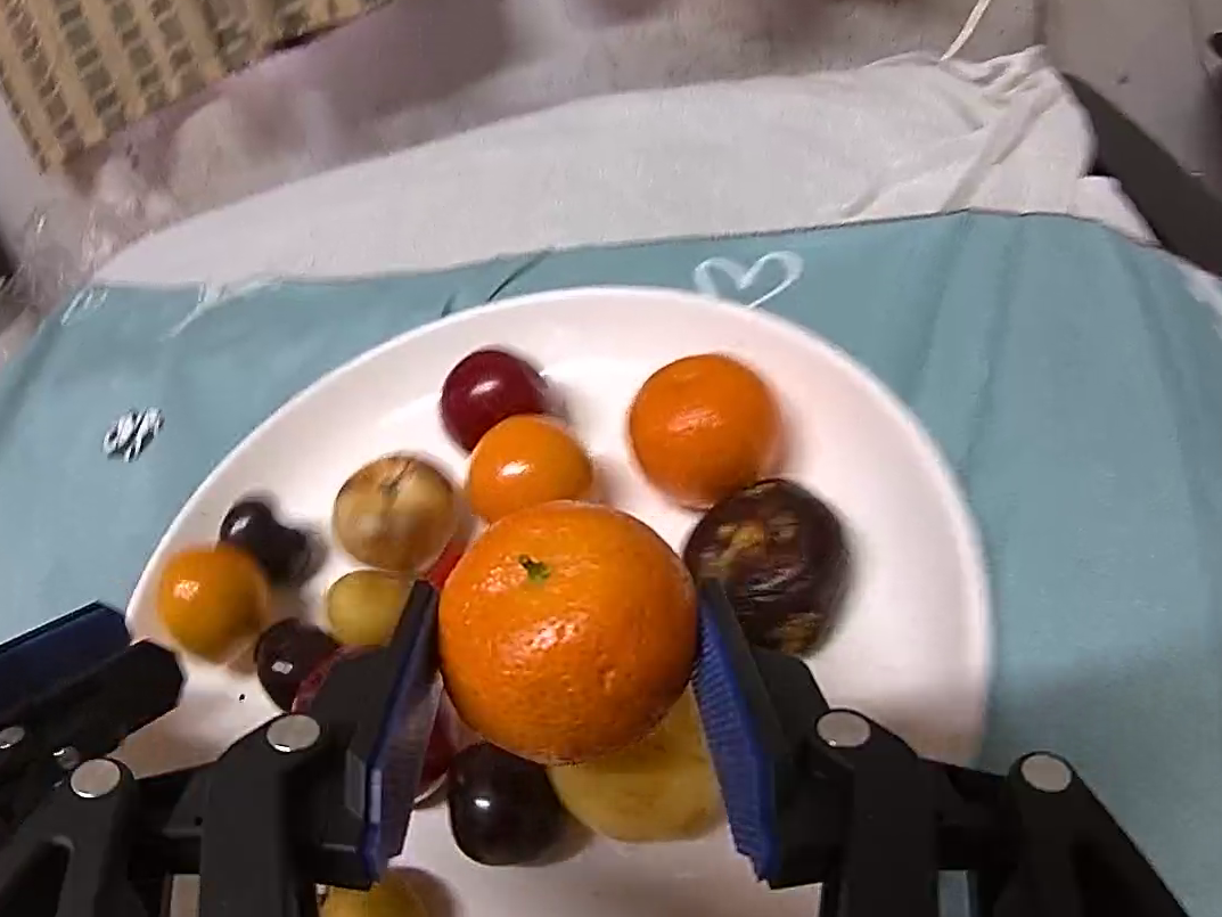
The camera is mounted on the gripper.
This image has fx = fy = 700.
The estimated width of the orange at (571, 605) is 0.040 metres.
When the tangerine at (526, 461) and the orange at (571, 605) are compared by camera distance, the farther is the tangerine.
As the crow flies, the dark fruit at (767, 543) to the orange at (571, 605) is 0.080 metres.
